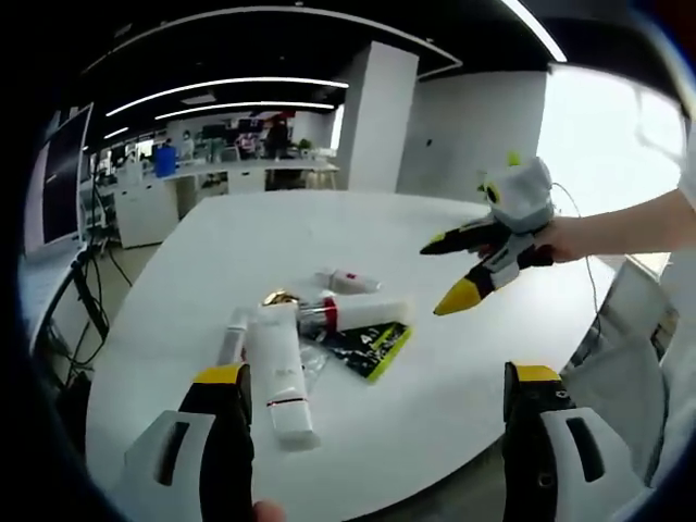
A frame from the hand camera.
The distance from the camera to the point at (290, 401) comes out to eighteen centimetres.
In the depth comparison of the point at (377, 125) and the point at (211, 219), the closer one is the point at (211, 219).
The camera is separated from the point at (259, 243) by fifty-one centimetres.
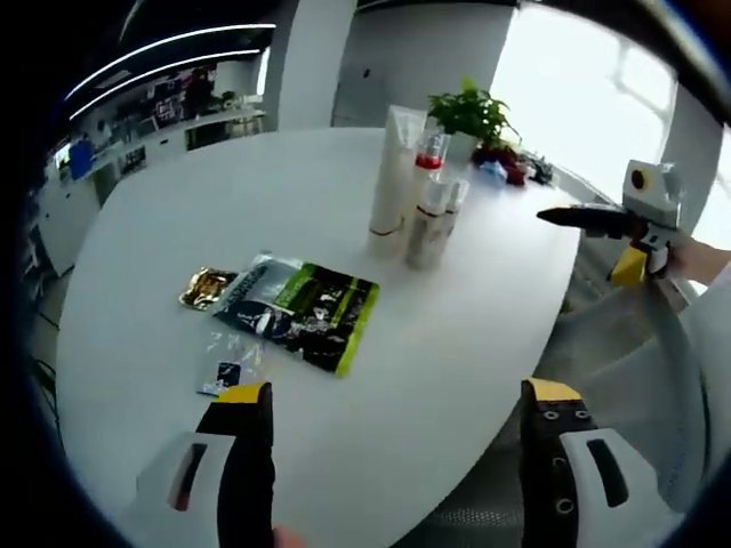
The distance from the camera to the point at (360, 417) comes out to seventeen centimetres.
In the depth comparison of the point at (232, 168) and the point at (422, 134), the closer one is the point at (422, 134).
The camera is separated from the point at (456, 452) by sixteen centimetres.
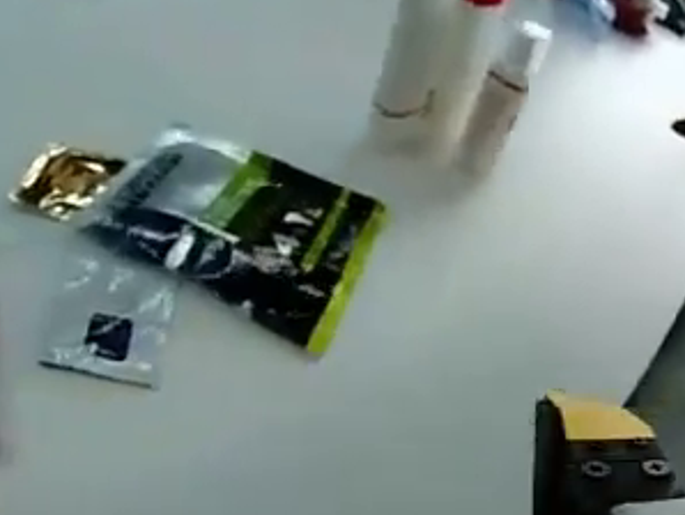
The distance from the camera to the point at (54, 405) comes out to eighteen centimetres.
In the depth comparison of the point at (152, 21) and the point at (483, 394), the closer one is the point at (483, 394).
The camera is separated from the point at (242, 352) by twenty-three centimetres.
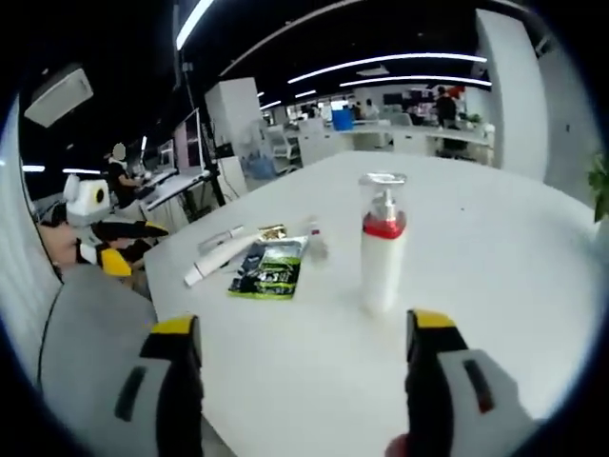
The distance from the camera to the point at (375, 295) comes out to twenty centimetres.
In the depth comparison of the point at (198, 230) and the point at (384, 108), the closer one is the point at (198, 230).
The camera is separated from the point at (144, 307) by twenty-eight centimetres.
